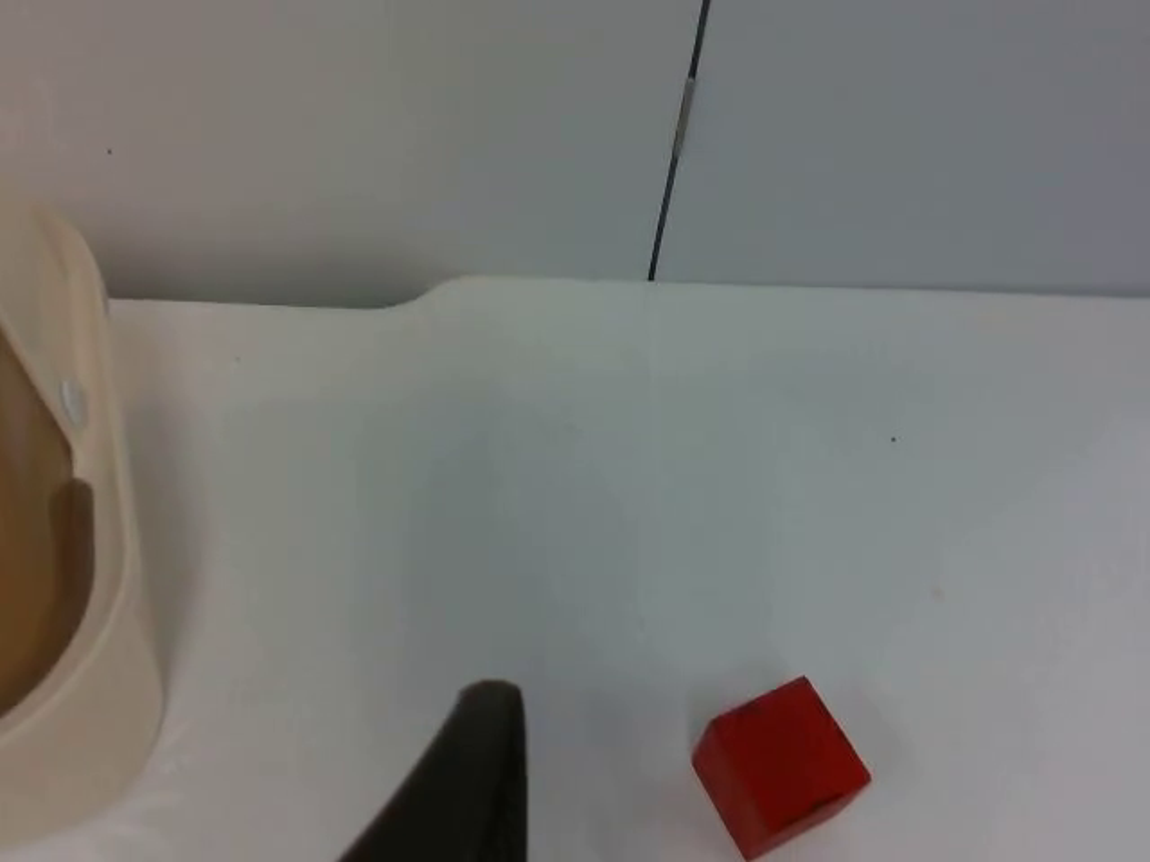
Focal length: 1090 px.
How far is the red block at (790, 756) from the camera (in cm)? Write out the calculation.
Actual span ≈ 6.5 cm
Opposite edges: (712, 801), (839, 729)
Span in the image = sqrt((839 - 712)^2 + (801 - 729)^2) = 146 px
Depth = focal length * actual span / span in the image = 1090 * 6.5 / 146 = 48.5 cm
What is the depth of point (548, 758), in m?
0.496
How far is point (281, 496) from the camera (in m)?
0.564
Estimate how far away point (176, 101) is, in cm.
55.2
